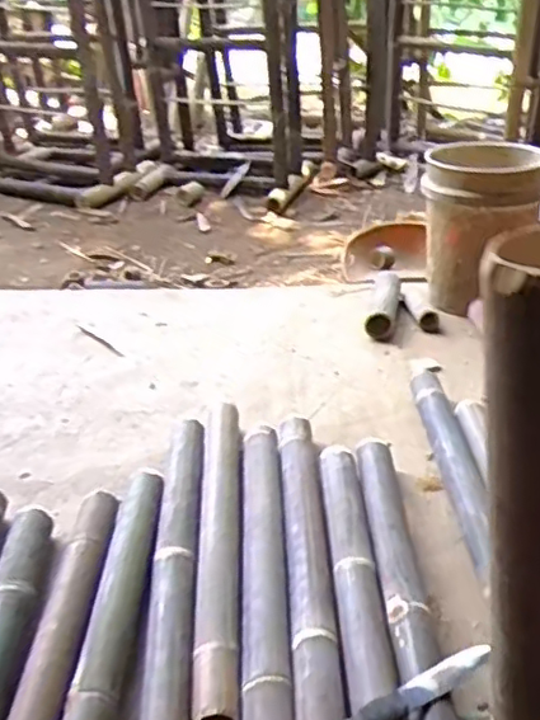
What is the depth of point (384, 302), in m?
1.81
